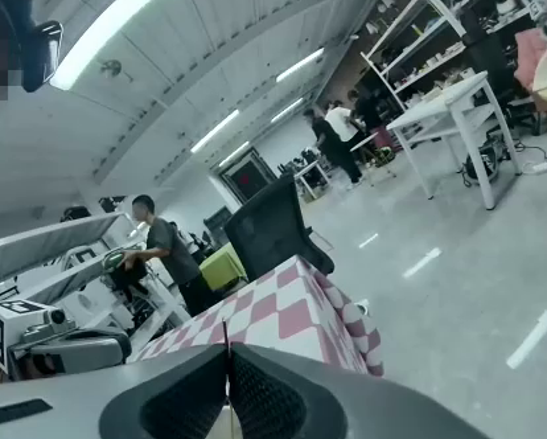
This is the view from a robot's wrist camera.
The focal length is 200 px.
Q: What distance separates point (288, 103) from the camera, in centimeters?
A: 506
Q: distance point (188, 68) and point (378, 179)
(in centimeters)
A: 333
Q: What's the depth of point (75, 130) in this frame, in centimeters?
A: 154
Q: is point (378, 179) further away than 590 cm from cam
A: no
